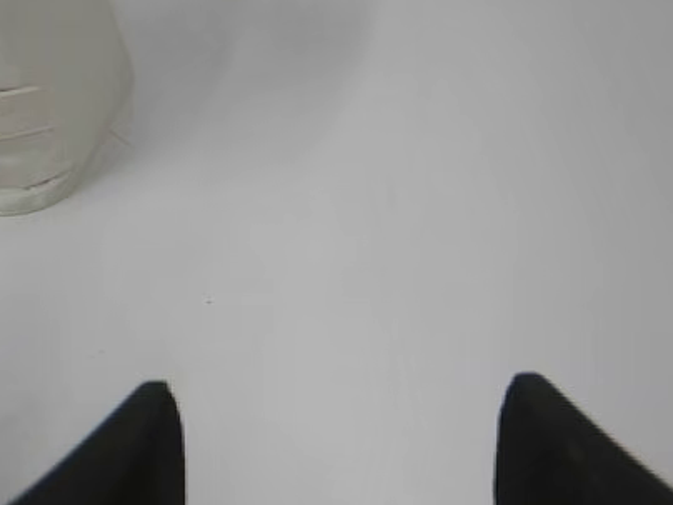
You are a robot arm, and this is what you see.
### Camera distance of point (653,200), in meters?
0.403 m

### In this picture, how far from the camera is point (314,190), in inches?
16.6 in

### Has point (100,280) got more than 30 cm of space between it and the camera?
Yes

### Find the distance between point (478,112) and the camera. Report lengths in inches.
17.5 in

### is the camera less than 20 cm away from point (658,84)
No

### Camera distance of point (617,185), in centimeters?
41.0 cm

